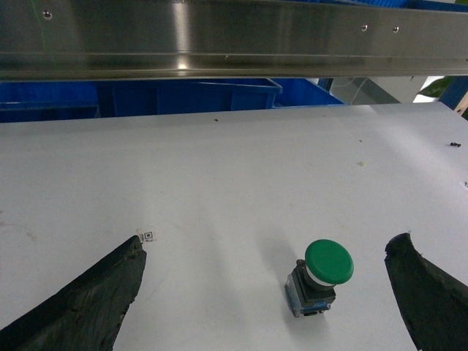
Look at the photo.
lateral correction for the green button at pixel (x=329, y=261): right
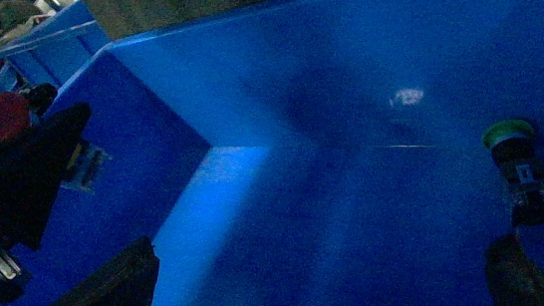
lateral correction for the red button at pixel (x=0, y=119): left
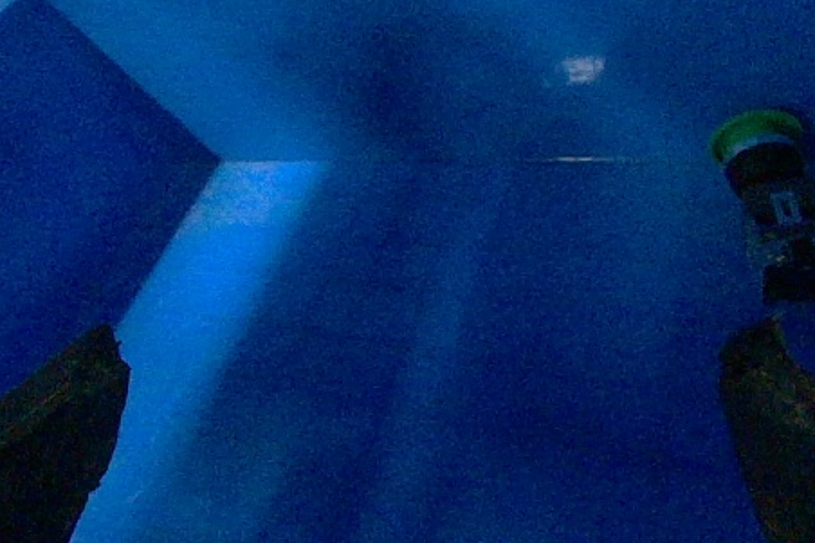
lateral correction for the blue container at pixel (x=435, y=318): right
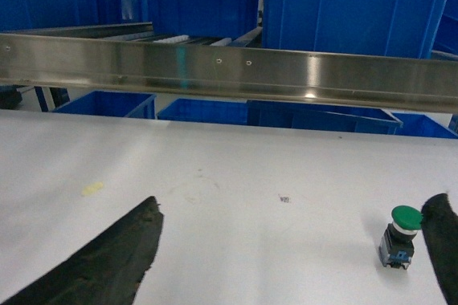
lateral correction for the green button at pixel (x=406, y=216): right
